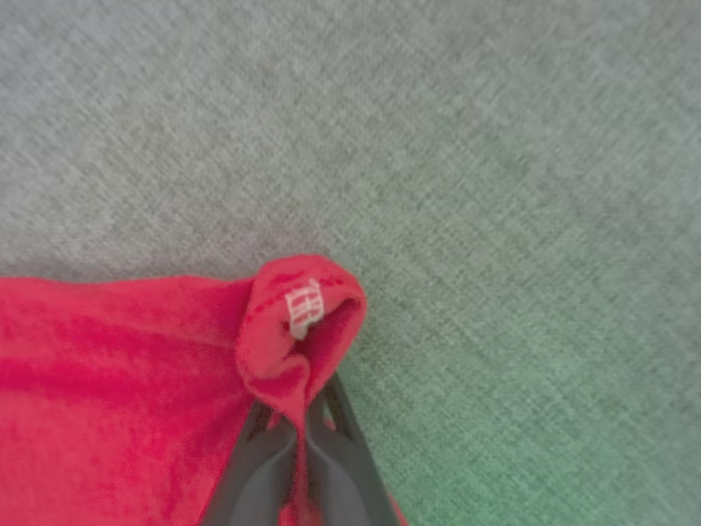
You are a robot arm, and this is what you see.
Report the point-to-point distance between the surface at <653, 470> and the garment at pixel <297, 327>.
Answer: Roughly 3.0 inches.
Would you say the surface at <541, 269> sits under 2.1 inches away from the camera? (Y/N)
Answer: N.
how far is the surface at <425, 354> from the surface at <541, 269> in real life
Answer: Roughly 1.0 inches.
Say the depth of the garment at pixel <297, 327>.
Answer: Roughly 2.9 inches.
